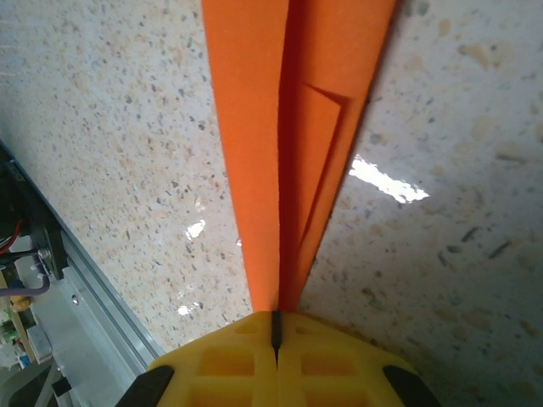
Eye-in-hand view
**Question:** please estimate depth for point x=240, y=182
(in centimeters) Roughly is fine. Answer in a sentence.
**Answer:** Point x=240, y=182 sits 9 cm from the camera.

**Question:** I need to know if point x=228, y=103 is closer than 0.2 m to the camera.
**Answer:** yes

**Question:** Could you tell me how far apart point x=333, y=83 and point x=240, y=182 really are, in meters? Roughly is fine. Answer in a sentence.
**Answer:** The vector from point x=333, y=83 to point x=240, y=182 has a length of 0.04 m.

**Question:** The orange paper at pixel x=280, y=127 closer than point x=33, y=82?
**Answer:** yes

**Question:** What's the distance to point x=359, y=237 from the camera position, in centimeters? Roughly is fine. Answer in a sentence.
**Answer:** From the lens, point x=359, y=237 is about 7 cm away.

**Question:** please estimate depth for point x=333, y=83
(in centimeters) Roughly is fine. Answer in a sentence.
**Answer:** Point x=333, y=83 sits 6 cm from the camera.

